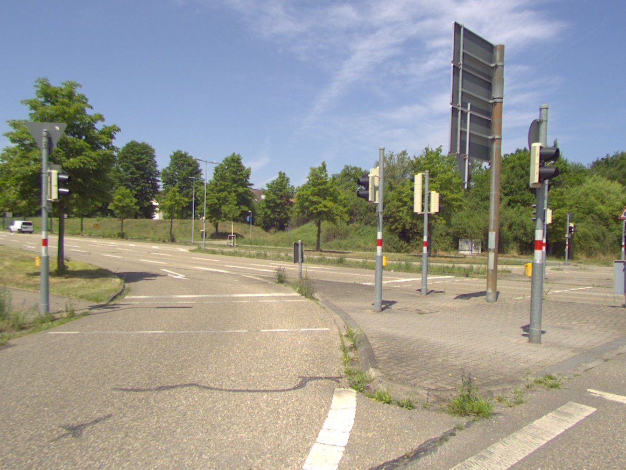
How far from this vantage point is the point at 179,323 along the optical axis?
8611mm

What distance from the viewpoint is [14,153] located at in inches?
655

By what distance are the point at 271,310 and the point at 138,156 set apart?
7337 cm

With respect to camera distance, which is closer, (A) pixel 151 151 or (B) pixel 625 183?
(B) pixel 625 183

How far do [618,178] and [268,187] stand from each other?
43.3m

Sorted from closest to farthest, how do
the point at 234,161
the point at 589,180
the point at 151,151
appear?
1. the point at 589,180
2. the point at 234,161
3. the point at 151,151

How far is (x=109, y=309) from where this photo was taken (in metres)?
10.4

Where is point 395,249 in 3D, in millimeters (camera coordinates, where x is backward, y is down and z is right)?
(-46562, 1400, 8174)

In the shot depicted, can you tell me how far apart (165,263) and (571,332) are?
21.4m

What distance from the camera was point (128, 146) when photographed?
77.5 metres

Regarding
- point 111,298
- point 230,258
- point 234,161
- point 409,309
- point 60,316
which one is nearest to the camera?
point 60,316

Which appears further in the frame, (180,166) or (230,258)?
(180,166)

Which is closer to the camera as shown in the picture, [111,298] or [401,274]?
[111,298]

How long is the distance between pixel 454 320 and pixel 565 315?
94.9 inches

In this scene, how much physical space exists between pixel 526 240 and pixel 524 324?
132 ft

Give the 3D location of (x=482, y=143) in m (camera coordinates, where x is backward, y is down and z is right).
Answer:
(-12.27, -2.26, 4.37)

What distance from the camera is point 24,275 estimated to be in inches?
645

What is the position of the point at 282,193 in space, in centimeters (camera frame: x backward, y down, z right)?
(-6850, -594, -461)

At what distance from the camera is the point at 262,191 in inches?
2722

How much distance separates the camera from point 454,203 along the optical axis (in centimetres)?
3972

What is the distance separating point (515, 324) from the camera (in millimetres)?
8711

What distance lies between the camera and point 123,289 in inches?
576

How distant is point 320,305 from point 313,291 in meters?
1.65
